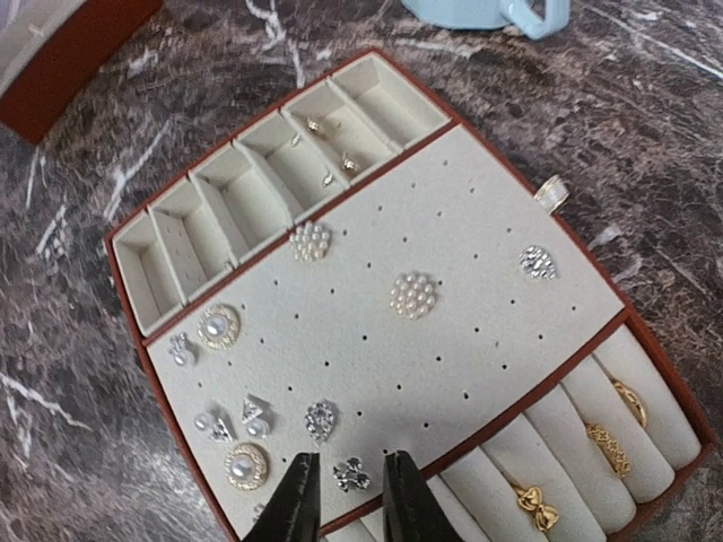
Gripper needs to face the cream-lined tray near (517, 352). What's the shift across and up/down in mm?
right 49 / up 19

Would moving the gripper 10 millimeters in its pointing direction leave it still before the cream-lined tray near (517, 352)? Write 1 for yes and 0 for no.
1

